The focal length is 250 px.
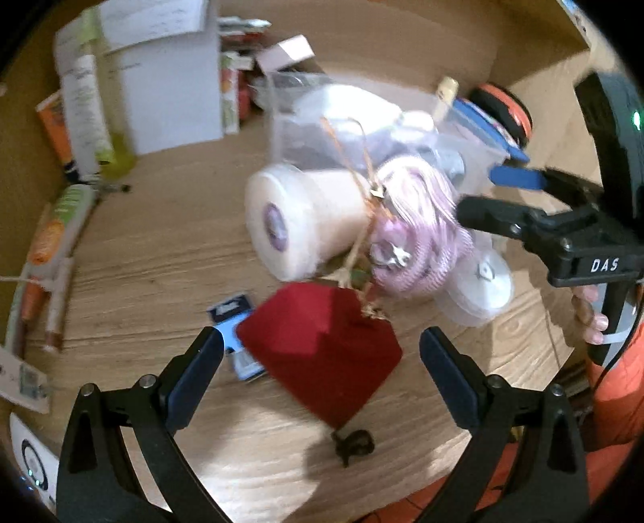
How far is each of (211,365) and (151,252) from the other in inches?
4.75

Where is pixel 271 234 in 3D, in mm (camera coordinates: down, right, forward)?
(-15, -29, 140)

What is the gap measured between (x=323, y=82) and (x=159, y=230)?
0.251 meters

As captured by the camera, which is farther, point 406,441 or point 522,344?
point 522,344

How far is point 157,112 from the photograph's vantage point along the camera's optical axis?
0.199 m

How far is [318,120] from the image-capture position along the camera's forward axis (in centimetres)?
14.7

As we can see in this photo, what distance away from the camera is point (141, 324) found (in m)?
0.125

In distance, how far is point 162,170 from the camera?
8.44 inches

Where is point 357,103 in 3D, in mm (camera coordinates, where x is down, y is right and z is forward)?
(-125, 28, 168)

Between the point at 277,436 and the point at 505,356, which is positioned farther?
the point at 505,356

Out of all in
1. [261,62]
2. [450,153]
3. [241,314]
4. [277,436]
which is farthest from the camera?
[261,62]

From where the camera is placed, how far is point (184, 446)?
0.090 metres

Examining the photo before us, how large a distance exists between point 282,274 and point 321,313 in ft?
0.119

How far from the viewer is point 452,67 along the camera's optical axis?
0.337 m

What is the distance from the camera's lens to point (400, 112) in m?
0.162

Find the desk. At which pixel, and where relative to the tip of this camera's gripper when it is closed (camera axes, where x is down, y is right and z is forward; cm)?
[161, 258], offset (-3.7, -11.8, 2.5)

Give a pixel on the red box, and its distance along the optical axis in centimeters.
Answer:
(322, 354), 11.7 centimeters

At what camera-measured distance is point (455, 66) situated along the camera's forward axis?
0.336m

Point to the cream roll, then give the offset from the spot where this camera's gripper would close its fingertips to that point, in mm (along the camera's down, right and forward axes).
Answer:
[298,217], offset (-55, -11, -16)

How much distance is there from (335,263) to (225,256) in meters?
0.077
